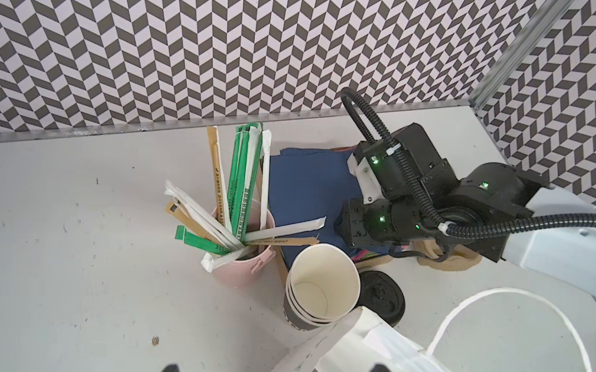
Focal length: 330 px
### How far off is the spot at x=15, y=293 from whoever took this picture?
~432 mm.

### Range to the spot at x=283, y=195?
~571 mm.

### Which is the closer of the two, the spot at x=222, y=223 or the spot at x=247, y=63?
The spot at x=222, y=223.

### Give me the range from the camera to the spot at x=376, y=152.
~390 mm.

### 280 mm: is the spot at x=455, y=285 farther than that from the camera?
Yes.

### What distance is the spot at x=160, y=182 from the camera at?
~582 mm.

